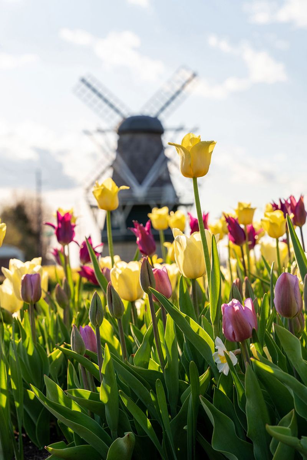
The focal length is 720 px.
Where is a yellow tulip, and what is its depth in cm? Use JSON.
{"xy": [190, 253], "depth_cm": 111.8}
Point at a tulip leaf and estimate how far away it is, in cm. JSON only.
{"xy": [214, 284], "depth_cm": 99.8}
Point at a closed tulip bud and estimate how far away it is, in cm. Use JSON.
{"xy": [288, 296], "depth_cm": 93.3}
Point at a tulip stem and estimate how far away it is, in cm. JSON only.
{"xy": [202, 230], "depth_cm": 100.2}
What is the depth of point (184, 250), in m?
1.122
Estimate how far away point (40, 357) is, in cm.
135.1
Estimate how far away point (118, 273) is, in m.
1.224
